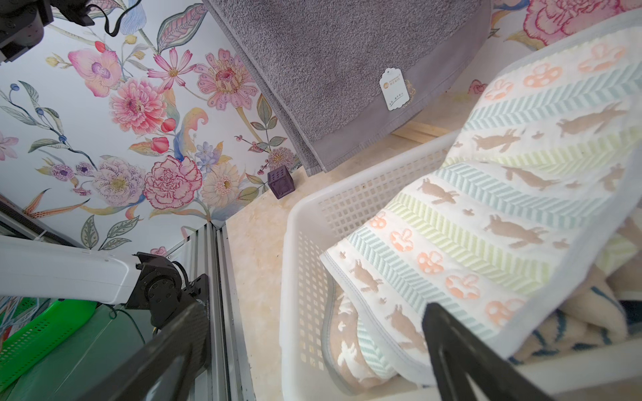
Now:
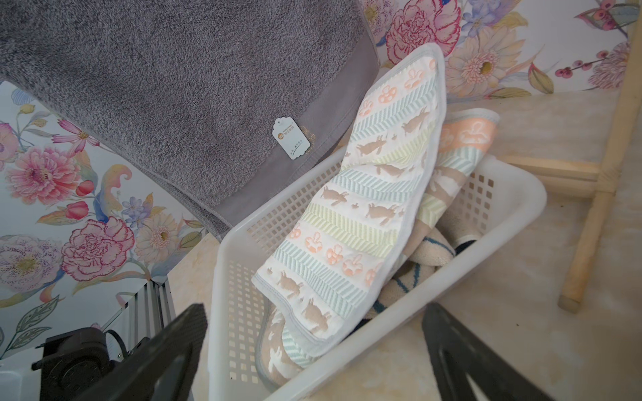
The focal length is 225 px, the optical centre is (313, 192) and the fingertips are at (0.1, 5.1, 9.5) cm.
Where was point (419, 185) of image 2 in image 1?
[603, 214]
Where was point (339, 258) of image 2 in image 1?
[438, 269]
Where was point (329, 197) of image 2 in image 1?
[430, 192]
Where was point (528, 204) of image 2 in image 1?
out of view
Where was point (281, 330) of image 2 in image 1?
[354, 325]
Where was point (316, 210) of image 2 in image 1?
[409, 203]
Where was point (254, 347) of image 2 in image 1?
[320, 330]
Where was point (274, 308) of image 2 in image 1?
[340, 293]
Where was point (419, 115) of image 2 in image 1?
[600, 112]
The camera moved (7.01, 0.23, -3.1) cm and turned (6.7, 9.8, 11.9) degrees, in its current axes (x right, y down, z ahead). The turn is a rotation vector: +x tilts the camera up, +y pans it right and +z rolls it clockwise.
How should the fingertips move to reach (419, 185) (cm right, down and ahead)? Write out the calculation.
In image 1: (603, 214)
Lens distortion: small
Corrected for the turn = (603, 214) rotated by (-6.7, -9.8, -11.9) degrees = (520, 188)
Parallax in x = 520 - 419 = 101 px
Pixels from centre = 520 - 313 = 207 px
Depth = (focal length * move right - pixels from centre * move ahead) / parallax = (225 * 7.01 - 207 * (-3.1)) / 101 = (1577.25 - (-641.7)) / 101 = 2218.95 / 101 = 22.0 cm
Right of the camera = (x - centre x) * depth / focal length = (419 - 313) * 22.0 / 225 = 10.4 cm
Down from the camera = (y - centre y) * depth / focal length = (185 - 192) * 22.0 / 225 = -0.7 cm
Offset = (right, down, depth) - fingertips = (10.4, -0.7, 22.0) - (0.1, 5.1, 9.5) = (10.3, -5.8, 12.5) cm
Would closing now pinch that exact spot? no
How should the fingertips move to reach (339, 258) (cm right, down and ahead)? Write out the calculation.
In image 1: (438, 269)
Lens distortion: small
Corrected for the turn = (438, 269) rotated by (-6.7, -9.8, -11.9) degrees = (410, 269)
Parallax in x = 410 - 339 = 71 px
Pixels from centre = 410 - 313 = 97 px
Depth = (focal length * move right - pixels from centre * move ahead) / parallax = (225 * 7.01 - 97 * (-3.1)) / 71 = (1577.25 - (-300.7)) / 71 = 1877.95 / 71 = 26.4 cm
Right of the camera: about 3.1 cm
Down from the camera: about 7.3 cm
Offset = (right, down, depth) - fingertips = (3.1, 7.3, 26.4) - (0.1, 5.1, 9.5) = (3.0, 2.2, 16.9) cm
Would closing now pinch that exact spot? no
